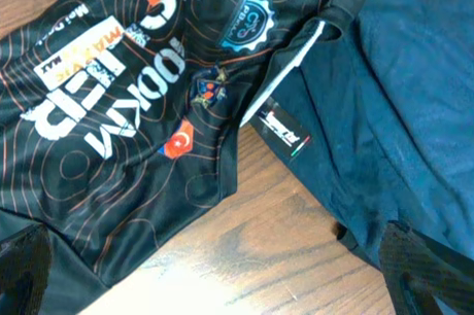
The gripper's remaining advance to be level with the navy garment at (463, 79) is 178mm.
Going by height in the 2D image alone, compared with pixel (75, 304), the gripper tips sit higher.
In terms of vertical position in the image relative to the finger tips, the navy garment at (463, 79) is further up.
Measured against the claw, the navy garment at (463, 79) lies right.
